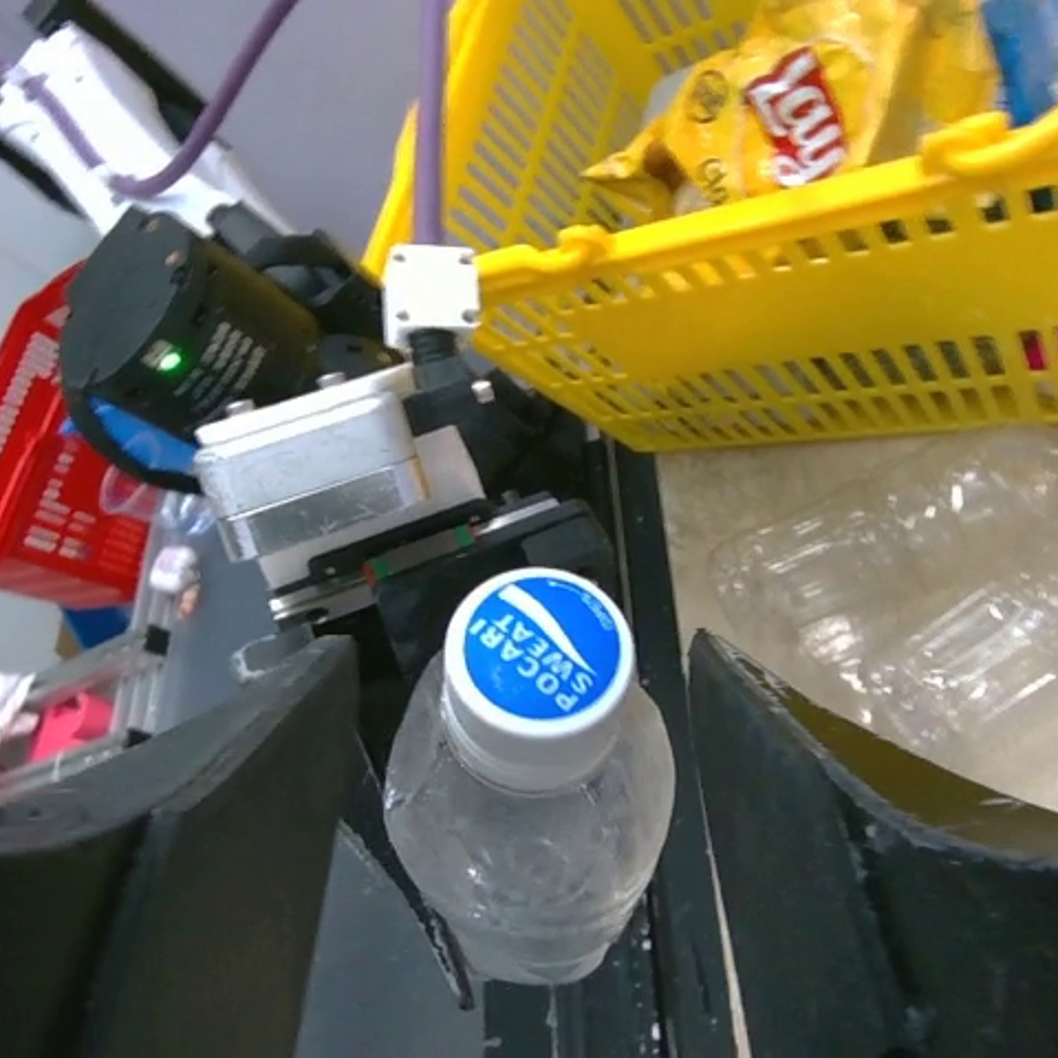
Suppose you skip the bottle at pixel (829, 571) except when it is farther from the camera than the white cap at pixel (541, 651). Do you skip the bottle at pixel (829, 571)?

No.

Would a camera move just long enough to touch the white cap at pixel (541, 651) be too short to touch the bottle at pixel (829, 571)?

Yes.

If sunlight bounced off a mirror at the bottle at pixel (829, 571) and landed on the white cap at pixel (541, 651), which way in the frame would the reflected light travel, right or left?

Left.

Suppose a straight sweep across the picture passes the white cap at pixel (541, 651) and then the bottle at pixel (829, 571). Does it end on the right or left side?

Right.

